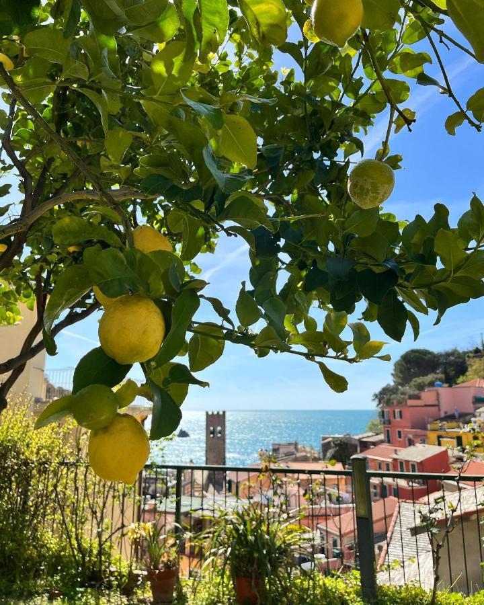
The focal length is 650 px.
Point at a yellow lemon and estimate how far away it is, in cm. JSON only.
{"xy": [119, 450], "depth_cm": 84.5}
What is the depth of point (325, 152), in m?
0.955
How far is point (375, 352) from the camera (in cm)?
90.0
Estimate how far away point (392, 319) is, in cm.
88.5
